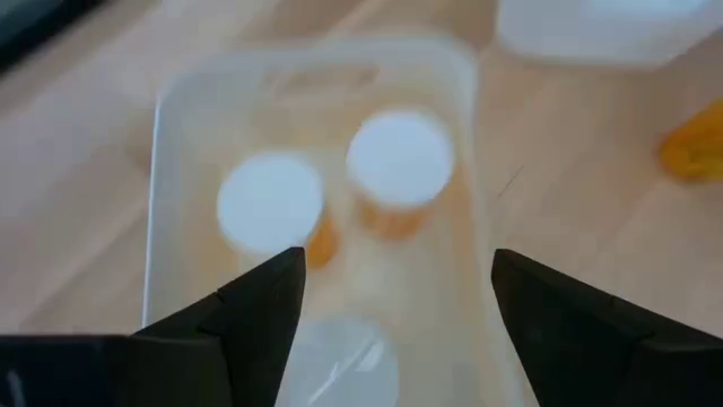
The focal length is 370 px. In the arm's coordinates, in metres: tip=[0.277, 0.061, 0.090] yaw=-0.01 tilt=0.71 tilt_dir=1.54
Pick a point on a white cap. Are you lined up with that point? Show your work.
White cap: at (269, 204)
Spot straight below the gripper: (381, 305)
Error right in the image ≈ -0.048 m
Error up in the image ≈ 0.033 m
Image right, in the arm's axes = (cos(yaw), sin(yaw)) = (cos(-0.01), sin(-0.01)) = (1.000, -0.010)
Image up, in the arm's axes = (-sin(yaw), cos(yaw)) = (0.010, 1.000)
Move = error right × image right + error up × image up = -0.048 × (1.000, -0.010) + 0.033 × (0.010, 1.000) = (-0.048, 0.033) m
New position = tip + move = (0.277, 0.061) + (-0.048, 0.033) = (0.229, 0.094) m
Distance to move = √((-0.048)² + 0.033²) = 0.058 m
Lined up (within 0.02 m)? 0.058 ≥ 0.02, so no
